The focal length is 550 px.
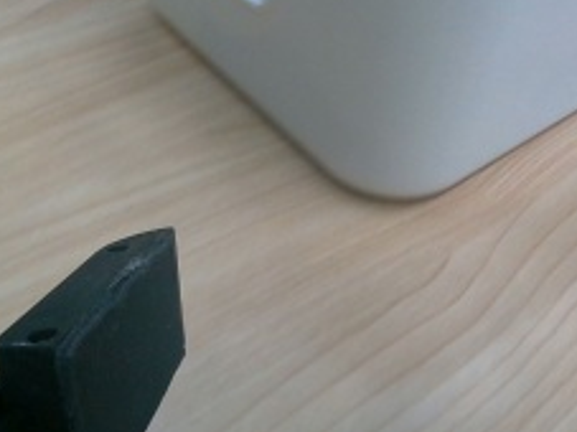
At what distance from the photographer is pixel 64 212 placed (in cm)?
19.0

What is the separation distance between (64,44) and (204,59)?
0.202ft

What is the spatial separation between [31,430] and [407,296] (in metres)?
0.12

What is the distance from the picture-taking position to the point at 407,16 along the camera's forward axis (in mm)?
132

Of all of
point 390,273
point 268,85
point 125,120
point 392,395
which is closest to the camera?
point 392,395

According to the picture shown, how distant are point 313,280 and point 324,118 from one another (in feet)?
0.17

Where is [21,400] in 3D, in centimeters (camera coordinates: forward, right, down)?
(6.6, -3.1, 2.1)

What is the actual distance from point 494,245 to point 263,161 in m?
0.09

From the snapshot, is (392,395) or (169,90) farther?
(169,90)

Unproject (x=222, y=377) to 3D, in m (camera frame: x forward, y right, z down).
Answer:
(0.150, -0.018, 0.044)

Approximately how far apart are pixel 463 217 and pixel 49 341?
14.9 centimetres

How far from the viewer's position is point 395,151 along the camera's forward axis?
0.17m

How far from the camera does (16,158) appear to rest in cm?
20.6

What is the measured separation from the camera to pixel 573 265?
0.17 meters

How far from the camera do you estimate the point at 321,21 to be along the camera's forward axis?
0.15 m

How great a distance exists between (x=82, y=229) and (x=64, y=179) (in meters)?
0.03

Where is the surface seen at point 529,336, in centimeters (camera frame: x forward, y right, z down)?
(15.5, 7.1, 3.6)

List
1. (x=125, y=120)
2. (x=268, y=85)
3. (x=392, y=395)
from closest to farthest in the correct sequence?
1. (x=392, y=395)
2. (x=268, y=85)
3. (x=125, y=120)

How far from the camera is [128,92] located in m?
0.23

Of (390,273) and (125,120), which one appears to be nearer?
(390,273)

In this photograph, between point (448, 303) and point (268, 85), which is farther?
point (268, 85)

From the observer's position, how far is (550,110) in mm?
196

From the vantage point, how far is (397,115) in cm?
15.8
